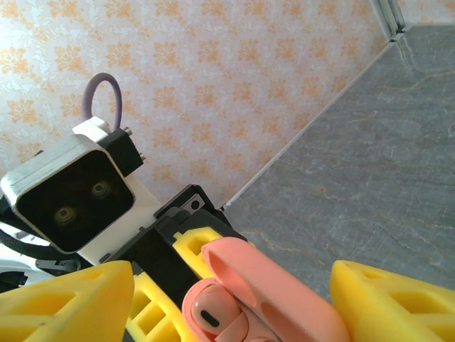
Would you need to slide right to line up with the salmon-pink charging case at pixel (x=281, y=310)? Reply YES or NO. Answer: YES
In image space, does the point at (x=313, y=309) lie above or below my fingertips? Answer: below
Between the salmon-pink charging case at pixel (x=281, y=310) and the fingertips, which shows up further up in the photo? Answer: the fingertips
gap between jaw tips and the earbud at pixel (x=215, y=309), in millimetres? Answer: 15 millimetres
